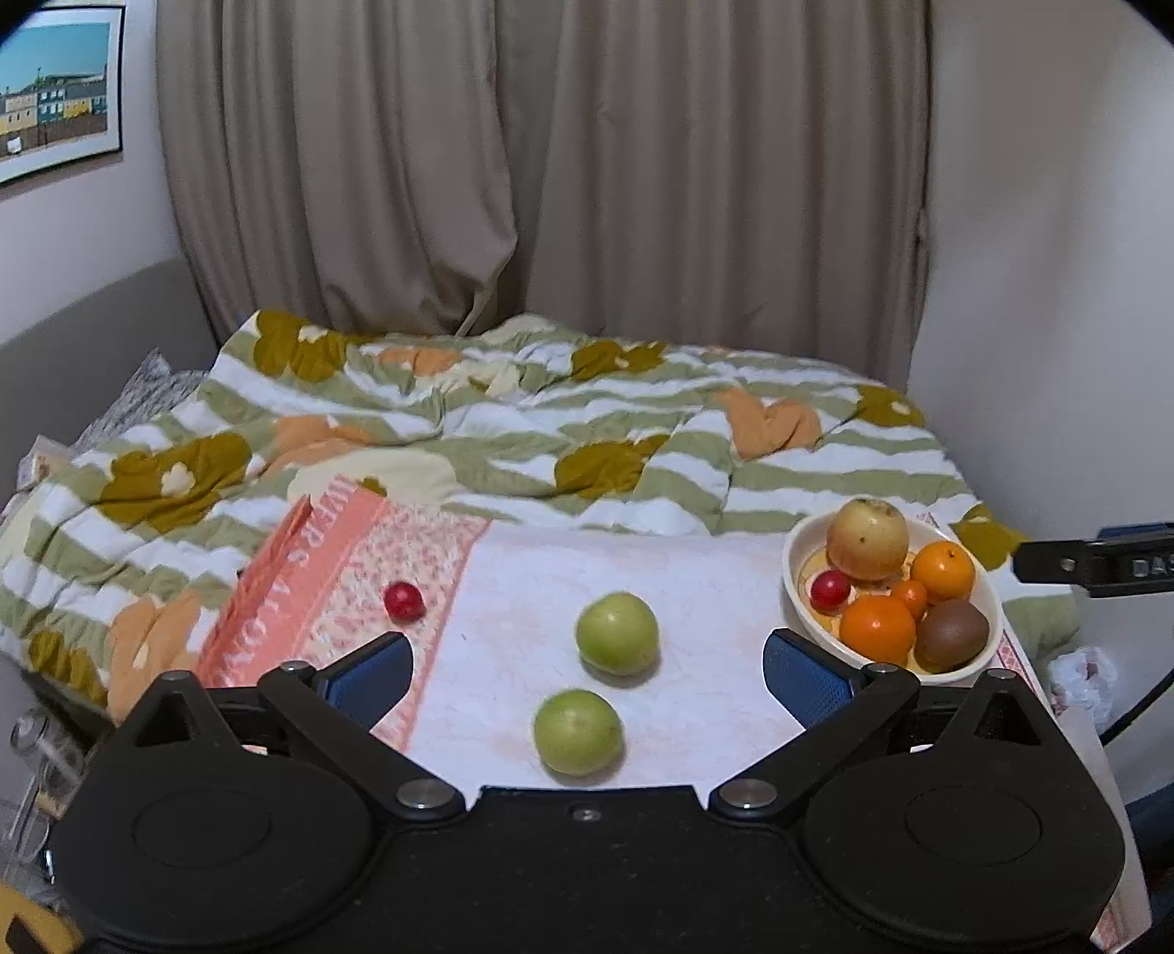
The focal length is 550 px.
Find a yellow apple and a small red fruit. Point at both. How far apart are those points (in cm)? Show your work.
Yellow apple: at (868, 540), depth ≈ 39.7 cm
Small red fruit: at (404, 600), depth ≈ 39.3 cm
Difference in the image plane ≈ 36.3 cm
Depth difference = 39.7 - 39.3 = 0.4 cm
Total distance = √(difference in the image plane² + depth difference²) = √(36.3² + 0.4²) = 36.3 cm
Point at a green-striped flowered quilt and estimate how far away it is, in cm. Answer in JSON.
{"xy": [514, 426], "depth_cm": 97.2}
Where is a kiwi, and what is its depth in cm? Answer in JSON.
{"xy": [952, 635], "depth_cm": 33.0}
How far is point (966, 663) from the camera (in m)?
0.328
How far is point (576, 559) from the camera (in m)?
0.458
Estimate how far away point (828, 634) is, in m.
0.344
